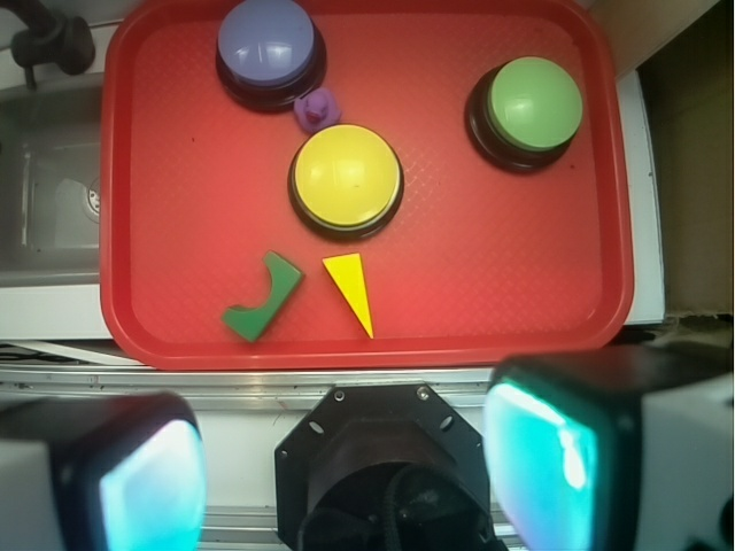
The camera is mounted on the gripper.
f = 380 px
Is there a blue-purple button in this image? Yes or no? Yes
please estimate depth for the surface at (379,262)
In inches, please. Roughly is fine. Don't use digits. Twelve inches
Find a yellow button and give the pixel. (345,175)
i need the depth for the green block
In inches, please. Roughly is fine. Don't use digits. Ten inches
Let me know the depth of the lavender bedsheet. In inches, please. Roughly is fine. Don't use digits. Lavender bedsheet not visible
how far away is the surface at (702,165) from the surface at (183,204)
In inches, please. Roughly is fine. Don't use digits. Sixteen inches
